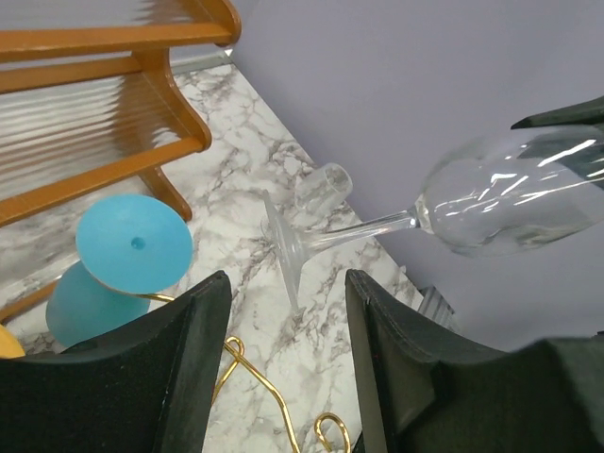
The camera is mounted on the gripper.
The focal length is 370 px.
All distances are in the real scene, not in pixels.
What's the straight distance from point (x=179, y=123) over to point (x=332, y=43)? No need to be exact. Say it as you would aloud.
Forty-three centimetres.
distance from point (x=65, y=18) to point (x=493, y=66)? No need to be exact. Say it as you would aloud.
Sixty-three centimetres.
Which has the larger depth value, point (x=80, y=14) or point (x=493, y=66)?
Point (x=493, y=66).
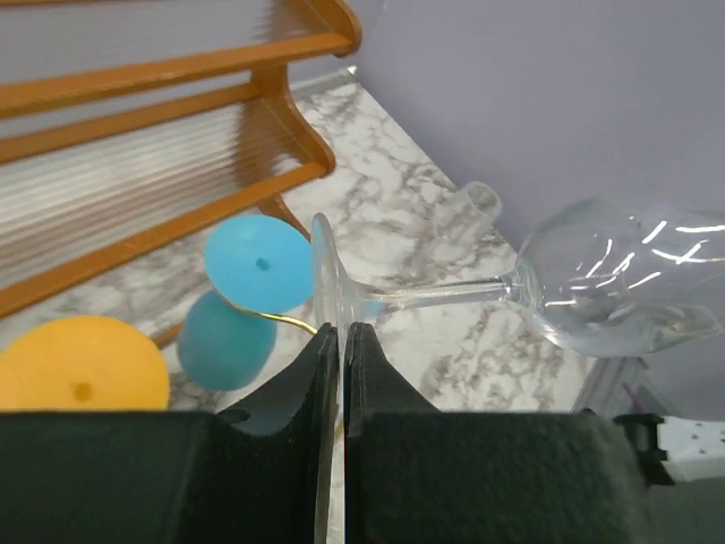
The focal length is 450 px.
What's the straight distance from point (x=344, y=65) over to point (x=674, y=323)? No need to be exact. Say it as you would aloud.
Eighty-seven centimetres.
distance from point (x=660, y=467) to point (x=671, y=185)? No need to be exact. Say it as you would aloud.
Forty-one centimetres.
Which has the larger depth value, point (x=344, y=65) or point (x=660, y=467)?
Point (x=344, y=65).
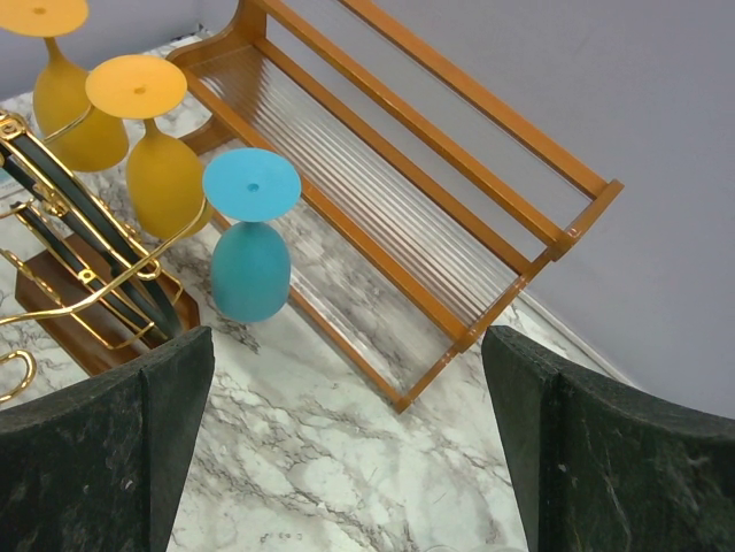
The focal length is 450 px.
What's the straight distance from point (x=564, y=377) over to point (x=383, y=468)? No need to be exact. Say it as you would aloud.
Forty-seven centimetres.
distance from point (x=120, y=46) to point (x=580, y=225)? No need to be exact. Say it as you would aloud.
Eighty-three centimetres.
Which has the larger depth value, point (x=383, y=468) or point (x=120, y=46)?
Point (x=120, y=46).
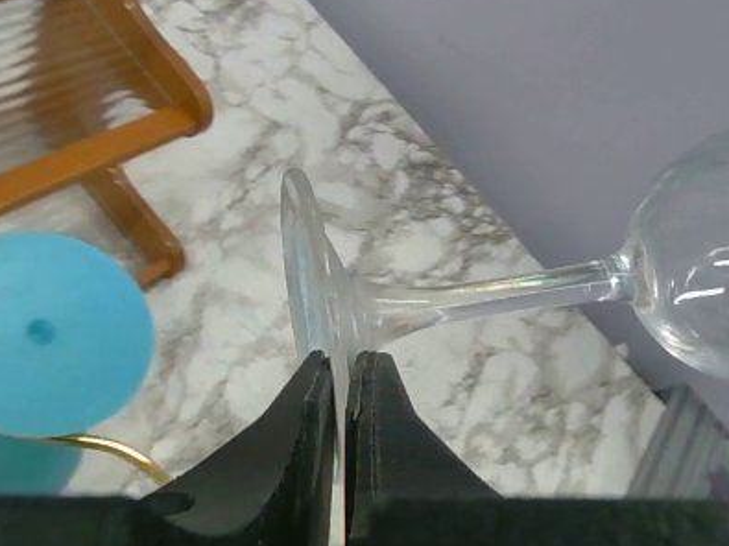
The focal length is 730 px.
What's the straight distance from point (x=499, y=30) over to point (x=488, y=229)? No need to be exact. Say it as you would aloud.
Twenty-two centimetres.
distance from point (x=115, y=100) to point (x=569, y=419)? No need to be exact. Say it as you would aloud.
Fifty-three centimetres.
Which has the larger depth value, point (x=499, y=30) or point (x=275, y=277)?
Point (x=499, y=30).
